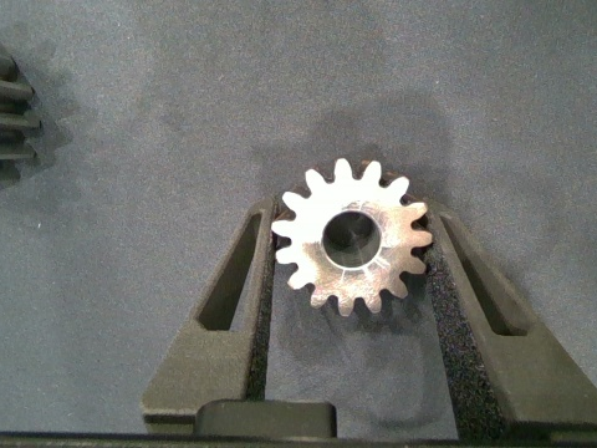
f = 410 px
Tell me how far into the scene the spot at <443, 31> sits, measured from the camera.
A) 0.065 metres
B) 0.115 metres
B)
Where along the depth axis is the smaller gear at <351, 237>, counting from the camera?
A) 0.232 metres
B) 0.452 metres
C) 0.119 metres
C)
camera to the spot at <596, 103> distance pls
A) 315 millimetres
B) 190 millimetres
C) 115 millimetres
C)
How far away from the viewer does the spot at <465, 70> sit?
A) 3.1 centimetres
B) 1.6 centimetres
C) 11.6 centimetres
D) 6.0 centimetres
C)
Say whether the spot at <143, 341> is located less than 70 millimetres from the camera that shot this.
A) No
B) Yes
A)
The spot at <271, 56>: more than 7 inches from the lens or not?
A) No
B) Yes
A)
